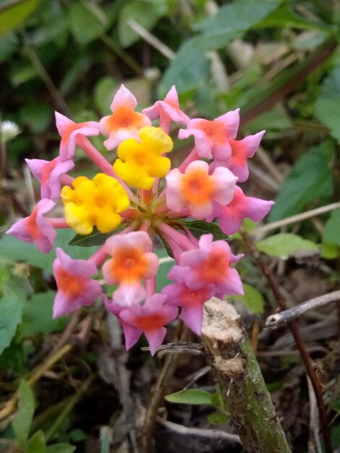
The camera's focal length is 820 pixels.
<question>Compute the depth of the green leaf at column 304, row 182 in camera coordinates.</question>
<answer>17.4 cm</answer>
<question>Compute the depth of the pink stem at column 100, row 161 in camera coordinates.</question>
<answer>11.5 cm</answer>
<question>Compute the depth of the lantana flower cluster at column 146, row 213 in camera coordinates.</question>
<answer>11.3 cm</answer>
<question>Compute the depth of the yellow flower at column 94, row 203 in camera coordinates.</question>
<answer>10.5 cm</answer>
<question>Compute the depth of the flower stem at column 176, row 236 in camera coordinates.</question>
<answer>11.0 cm</answer>
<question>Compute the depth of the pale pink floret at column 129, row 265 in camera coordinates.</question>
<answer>10.3 cm</answer>
